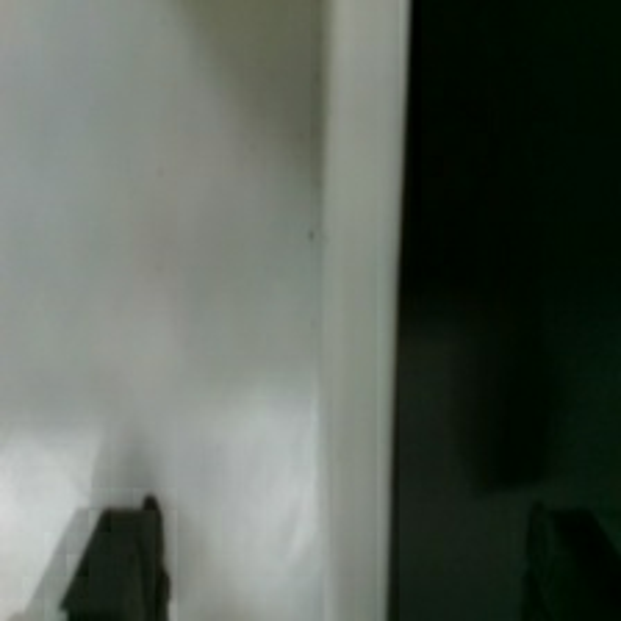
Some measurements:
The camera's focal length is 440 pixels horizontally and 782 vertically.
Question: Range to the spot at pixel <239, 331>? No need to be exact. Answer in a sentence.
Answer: I'd estimate 8 centimetres.

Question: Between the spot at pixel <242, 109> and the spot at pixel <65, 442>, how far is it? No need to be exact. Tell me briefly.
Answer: Around 5 centimetres.

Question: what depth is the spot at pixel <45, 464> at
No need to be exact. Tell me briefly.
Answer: Roughly 8 centimetres.

